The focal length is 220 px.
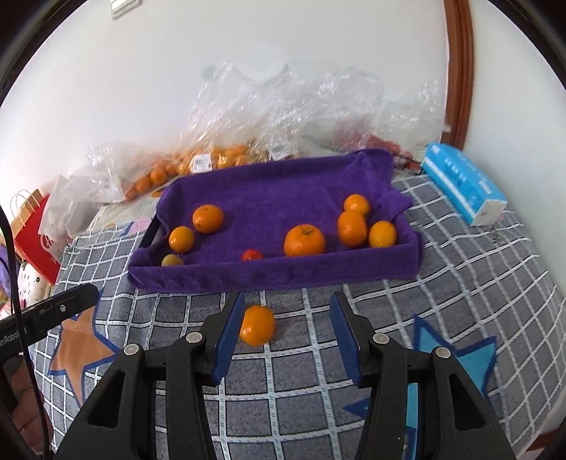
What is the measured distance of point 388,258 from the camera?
19.7 centimetres

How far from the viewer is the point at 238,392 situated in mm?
148

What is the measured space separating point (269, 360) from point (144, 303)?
0.17m

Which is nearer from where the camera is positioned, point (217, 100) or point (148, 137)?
point (217, 100)

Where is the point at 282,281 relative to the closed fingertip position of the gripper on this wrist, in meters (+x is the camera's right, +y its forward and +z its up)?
(-0.005, 0.083, -0.003)

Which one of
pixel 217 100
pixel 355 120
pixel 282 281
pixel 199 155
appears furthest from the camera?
pixel 199 155

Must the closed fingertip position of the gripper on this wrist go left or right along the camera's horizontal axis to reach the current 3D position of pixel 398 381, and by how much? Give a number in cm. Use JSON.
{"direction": "right", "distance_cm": 3.4}

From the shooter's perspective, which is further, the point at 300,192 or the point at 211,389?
the point at 300,192

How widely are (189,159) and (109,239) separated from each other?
232 millimetres

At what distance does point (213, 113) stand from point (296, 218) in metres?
0.28

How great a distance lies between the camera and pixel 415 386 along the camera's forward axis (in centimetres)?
12.9

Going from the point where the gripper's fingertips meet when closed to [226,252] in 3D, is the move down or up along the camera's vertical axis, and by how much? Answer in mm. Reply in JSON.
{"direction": "up", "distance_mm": 23}

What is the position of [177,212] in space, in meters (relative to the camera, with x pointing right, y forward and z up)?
(-0.172, 0.310, 0.045)

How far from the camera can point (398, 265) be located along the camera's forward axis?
199mm

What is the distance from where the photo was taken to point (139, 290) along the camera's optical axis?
23.0 centimetres

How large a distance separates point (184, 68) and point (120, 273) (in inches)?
17.07

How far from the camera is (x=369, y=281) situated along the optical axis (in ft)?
0.69

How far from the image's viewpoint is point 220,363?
0.223ft

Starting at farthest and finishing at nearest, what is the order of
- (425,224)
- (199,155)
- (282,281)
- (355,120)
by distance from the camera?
1. (199,155)
2. (355,120)
3. (425,224)
4. (282,281)

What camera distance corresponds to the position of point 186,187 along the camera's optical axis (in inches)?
13.41

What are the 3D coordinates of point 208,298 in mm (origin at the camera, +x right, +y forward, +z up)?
(-84, 218, -62)

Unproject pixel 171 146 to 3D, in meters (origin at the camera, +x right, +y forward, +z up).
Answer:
(-0.288, 0.452, 0.237)

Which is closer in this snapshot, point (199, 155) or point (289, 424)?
point (289, 424)

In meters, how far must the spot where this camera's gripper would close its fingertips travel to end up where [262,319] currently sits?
0.06

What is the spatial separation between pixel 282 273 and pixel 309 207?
0.406 ft

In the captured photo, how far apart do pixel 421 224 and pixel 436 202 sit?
0.06m

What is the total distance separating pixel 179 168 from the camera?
0.41 m
